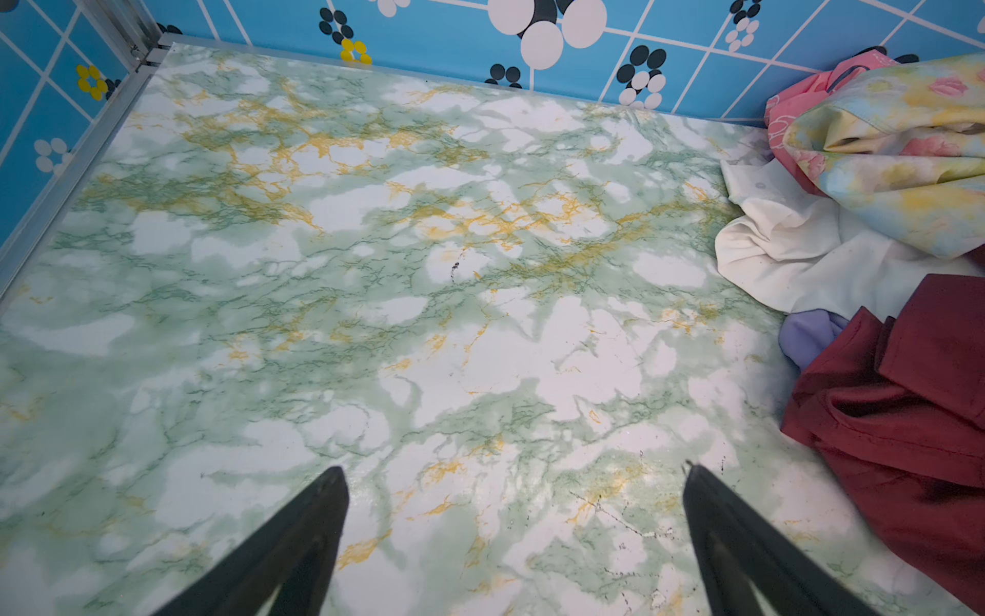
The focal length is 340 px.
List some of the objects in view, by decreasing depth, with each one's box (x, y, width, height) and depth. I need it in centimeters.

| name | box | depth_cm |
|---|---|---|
| pink cloth | [765, 50, 134, 145] | 47.8 |
| white cloth | [716, 160, 269, 160] | 39.5 |
| purple cloth | [779, 309, 69, 61] | 34.6 |

